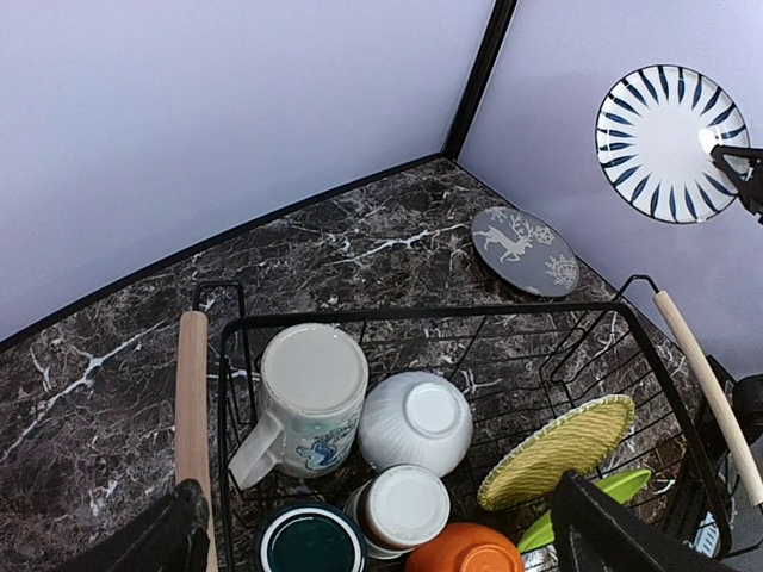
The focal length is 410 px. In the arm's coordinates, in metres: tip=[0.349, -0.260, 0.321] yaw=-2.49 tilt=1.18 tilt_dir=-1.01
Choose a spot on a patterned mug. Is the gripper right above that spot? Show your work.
Patterned mug: at (311, 392)
Spot straight below the gripper: (316, 561)
Error right in the image ≈ -0.014 m
Error up in the image ≈ 0.106 m
Image right, in the arm's axes = (cos(yaw), sin(yaw)) = (cos(-2.49), sin(-2.49)) = (-0.795, -0.606)
Image up, in the arm's axes = (-sin(yaw), cos(yaw)) = (0.606, -0.795)
Move = error right × image right + error up × image up = -0.014 × (-0.795, -0.606) + 0.106 × (0.606, -0.795) = (0.075, -0.076) m
Goal = tip + move = (0.349, -0.260) + (0.075, -0.076) = (0.424, -0.336) m
Distance to move = √(0.075² + (-0.076)²) = 0.107 m
Lined up (within 0.02 m)? 0.107 ≥ 0.02, so no
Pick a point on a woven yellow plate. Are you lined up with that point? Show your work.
Woven yellow plate: at (581, 437)
Spot straight below the gripper: (316, 561)
Error right in the image ≈ 0.253 m
Error up in the image ≈ 0.106 m
Image right, in the arm's axes = (cos(yaw), sin(yaw)) = (cos(-2.49), sin(-2.49)) = (-0.795, -0.606)
Image up, in the arm's axes = (-sin(yaw), cos(yaw)) = (0.606, -0.795)
Move = error right × image right + error up × image up = 0.253 × (-0.795, -0.606) + 0.106 × (0.606, -0.795) = (-0.137, -0.238) m
Goal = tip + move = (0.349, -0.260) + (-0.137, -0.238) = (0.212, -0.498) m
Distance to move = √((-0.137)² + (-0.238)²) = 0.275 m
Lined up (within 0.02 m)? 0.275 ≥ 0.02, so no
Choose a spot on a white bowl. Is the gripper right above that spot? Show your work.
White bowl: at (417, 414)
Spot straight below the gripper: (316, 561)
Error right in the image ≈ 0.083 m
Error up in the image ≈ 0.132 m
Image right, in the arm's axes = (cos(yaw), sin(yaw)) = (cos(-2.49), sin(-2.49)) = (-0.795, -0.606)
Image up, in the arm's axes = (-sin(yaw), cos(yaw)) = (0.606, -0.795)
Move = error right × image right + error up × image up = 0.083 × (-0.795, -0.606) + 0.132 × (0.606, -0.795) = (0.014, -0.155) m
Goal = tip + move = (0.349, -0.260) + (0.014, -0.155) = (0.363, -0.415) m
Distance to move = √(0.014² + (-0.155)²) = 0.156 m
Lined up (within 0.02 m)? 0.156 ≥ 0.02, so no
